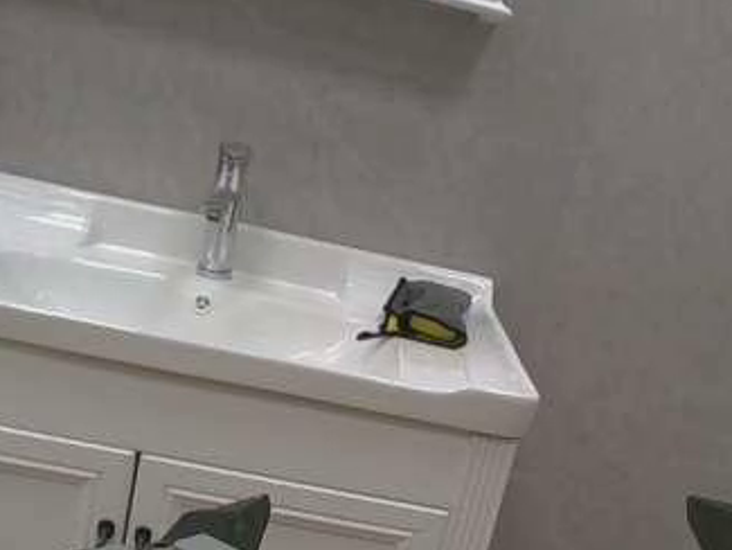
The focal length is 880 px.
1. Along the viewing direction, how far away is the surface at x=239, y=379?
33.6 in
2. Along the viewing direction, how far away is the surface at x=129, y=465?
34.7 in
3. Along the viewing direction, how far away is the surface at x=199, y=73?
49.1 in
4. Along the viewing direction, how far away is the surface at x=266, y=463?
34.5 in
5. Along the viewing direction, how far away is the surface at x=134, y=501?
35.1 in
6. Along the viewing direction, how far away is the surface at x=489, y=316?
46.3 in
7. Roughly how far is the surface at x=489, y=316 from the surface at x=134, y=501 in the actual scene?
20.5 in
8. what is distance between the surface at x=129, y=465 and the surface at x=266, y=463
5.3 in
